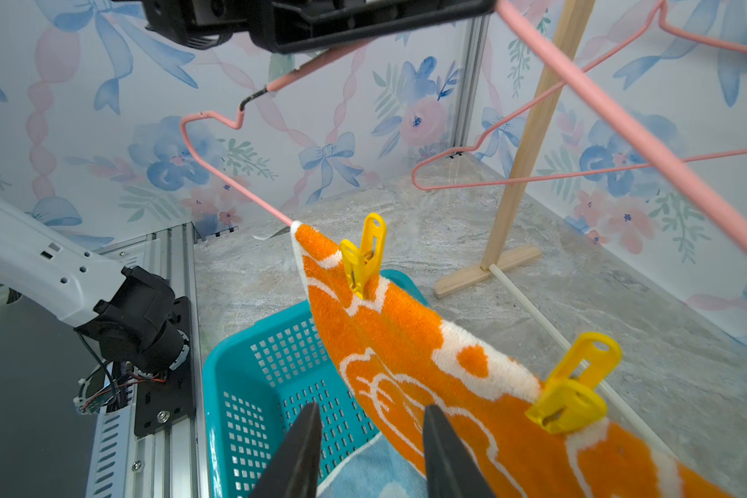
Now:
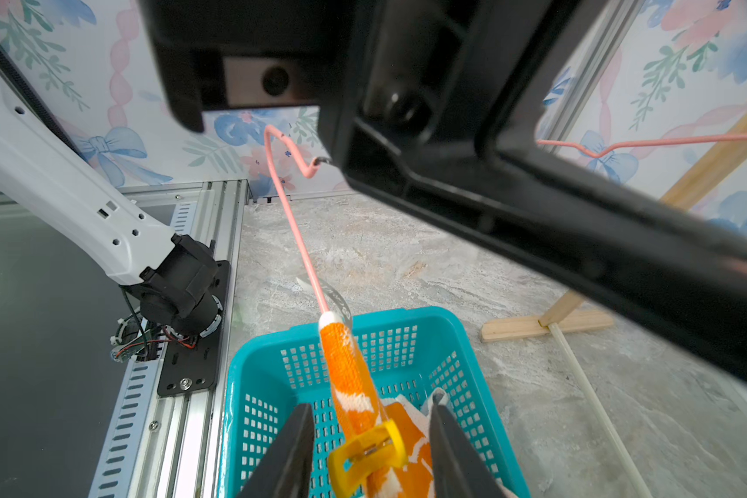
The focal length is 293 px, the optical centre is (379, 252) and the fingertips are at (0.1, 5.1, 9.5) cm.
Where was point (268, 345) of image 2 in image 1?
[237, 343]
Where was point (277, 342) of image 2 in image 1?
[245, 337]
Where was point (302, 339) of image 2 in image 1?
[270, 328]
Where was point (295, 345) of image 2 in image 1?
[264, 338]
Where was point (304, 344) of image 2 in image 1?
[272, 334]
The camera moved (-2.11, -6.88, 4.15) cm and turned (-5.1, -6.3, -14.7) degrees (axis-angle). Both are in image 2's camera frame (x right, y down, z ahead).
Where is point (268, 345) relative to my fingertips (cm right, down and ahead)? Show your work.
Same point in image 1: (237, 343)
Lens distortion: small
Corrected for the turn = (237, 343) rotated by (5.1, 6.3, 14.7) degrees = (263, 280)
Shift in y = 280 - 345 = -65 px
Pixels from centre = 280 - 252 = 28 px
Depth = (focal length * move down - pixels from centre * move ahead) / shift = (293 * (-6.88) - 28 * 4.15) / (-65) = (-2015.84 - 116.2) / (-65) = -2132.04 / (-65) = 32.8 cm
Right of the camera ~ -12.4 cm
Down from the camera ~ 9.8 cm
From the fingertips = (right, down, depth) - fingertips = (-12.4, 9.8, 32.8) - (0.1, 5.1, 9.5) = (-12.5, 4.7, 23.3) cm
Between the fingers? no
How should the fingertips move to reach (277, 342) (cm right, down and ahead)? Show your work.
Same point in image 1: (245, 337)
Lens distortion: small
Corrected for the turn = (245, 337) rotated by (5.1, 6.3, 14.7) degrees = (271, 276)
Shift in y = 276 - 342 = -66 px
Pixels from centre = 276 - 252 = 24 px
Depth = (focal length * move down - pixels from centre * move ahead) / shift = (293 * (-6.88) - 24 * 4.15) / (-66) = (-2015.84 - 99.6) / (-66) = -2115.44 / (-66) = 32.1 cm
Right of the camera ~ -11.2 cm
Down from the camera ~ 9.2 cm
From the fingertips = (right, down, depth) - fingertips = (-11.2, 9.2, 32.1) - (0.1, 5.1, 9.5) = (-11.3, 4.1, 22.6) cm
Between the fingers? no
